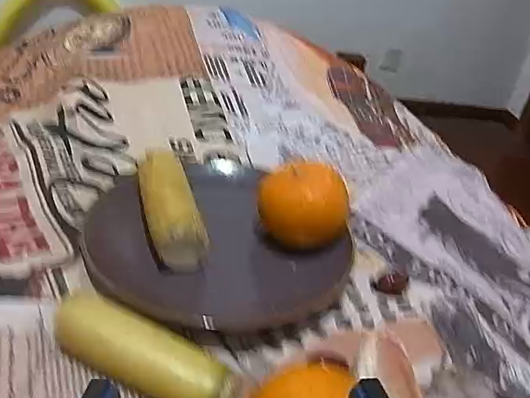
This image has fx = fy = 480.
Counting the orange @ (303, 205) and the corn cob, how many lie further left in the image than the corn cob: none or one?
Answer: none
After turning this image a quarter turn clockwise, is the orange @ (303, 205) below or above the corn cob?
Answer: below
